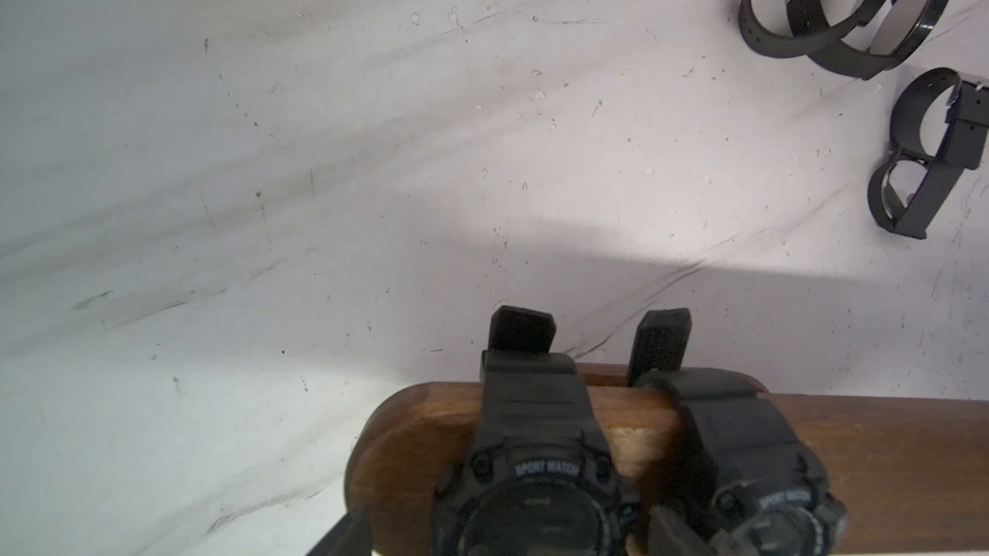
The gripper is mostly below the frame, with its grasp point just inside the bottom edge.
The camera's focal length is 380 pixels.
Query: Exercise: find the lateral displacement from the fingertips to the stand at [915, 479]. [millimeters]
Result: 131 millimeters right
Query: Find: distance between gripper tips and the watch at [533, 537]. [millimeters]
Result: around 10 millimeters
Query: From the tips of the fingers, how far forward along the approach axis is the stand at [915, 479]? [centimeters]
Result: around 2.5 centimeters
